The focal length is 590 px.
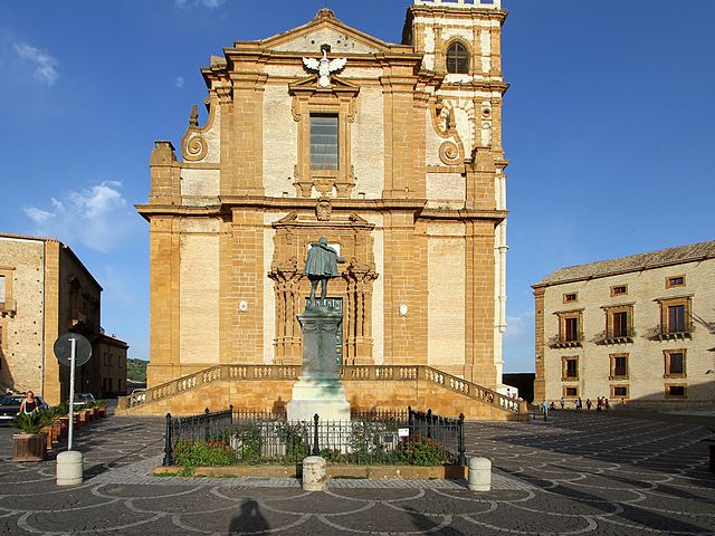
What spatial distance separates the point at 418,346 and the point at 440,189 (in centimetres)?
852

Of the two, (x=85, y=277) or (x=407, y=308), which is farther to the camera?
(x=85, y=277)

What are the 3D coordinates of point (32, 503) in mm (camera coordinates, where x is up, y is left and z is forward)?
(-3944, 5444, 9652)

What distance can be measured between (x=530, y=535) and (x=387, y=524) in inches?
78.0

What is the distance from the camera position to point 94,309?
177 ft

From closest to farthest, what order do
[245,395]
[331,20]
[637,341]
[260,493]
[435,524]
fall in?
[435,524], [260,493], [245,395], [331,20], [637,341]

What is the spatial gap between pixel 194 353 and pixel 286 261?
21.3 feet

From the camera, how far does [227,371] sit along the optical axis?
2685 centimetres

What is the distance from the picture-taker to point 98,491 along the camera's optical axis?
10582 mm

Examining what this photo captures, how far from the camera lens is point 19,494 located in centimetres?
1032

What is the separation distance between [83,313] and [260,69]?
2697 centimetres

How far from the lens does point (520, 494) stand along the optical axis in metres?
10.9

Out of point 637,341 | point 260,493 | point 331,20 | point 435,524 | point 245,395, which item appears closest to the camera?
point 435,524

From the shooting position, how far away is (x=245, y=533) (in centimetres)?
802

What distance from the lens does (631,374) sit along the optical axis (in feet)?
151

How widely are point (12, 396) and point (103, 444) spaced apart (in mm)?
14730

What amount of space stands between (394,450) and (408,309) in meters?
17.1

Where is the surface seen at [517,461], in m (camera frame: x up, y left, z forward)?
(-4.84, -3.99, 14.93)

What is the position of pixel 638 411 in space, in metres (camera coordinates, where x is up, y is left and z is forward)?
(-10.09, -19.69, 42.43)

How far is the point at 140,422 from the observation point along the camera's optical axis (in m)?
24.2

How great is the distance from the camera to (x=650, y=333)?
1762 inches

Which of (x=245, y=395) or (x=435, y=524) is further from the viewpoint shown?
(x=245, y=395)

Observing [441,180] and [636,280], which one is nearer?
[441,180]
